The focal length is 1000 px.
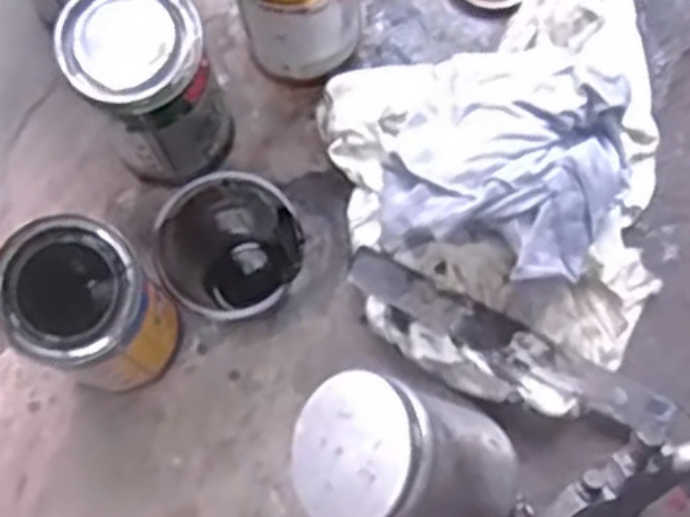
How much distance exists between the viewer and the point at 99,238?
19.46 inches

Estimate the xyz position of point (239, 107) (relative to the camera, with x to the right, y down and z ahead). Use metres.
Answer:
(-0.066, -0.095, 0.639)

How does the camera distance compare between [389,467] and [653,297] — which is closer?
[389,467]

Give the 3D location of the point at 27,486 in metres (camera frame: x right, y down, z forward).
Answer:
(-0.187, 0.134, 0.587)

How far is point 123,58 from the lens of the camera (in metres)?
0.507

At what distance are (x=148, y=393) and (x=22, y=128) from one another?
0.191m

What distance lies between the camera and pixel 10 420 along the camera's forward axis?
597 millimetres

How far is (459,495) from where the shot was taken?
1.613ft

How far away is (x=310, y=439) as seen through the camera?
0.498 meters

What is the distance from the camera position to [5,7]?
0.652 m

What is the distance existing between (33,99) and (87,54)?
0.154 meters

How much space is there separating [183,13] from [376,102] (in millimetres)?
136

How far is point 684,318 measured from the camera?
2.018 ft

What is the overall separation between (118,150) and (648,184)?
32.9 centimetres

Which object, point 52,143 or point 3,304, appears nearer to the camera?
point 3,304

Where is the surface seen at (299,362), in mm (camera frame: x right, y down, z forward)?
(-27, 62, 602)

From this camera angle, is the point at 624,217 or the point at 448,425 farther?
the point at 624,217

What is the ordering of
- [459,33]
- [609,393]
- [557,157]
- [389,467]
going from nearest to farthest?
1. [389,467]
2. [557,157]
3. [609,393]
4. [459,33]

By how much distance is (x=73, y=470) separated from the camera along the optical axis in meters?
0.588

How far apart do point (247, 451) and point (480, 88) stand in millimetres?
248

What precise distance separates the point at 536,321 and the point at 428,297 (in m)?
0.064

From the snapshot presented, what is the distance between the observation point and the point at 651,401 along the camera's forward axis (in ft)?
1.921

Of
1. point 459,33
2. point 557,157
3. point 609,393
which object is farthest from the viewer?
point 459,33
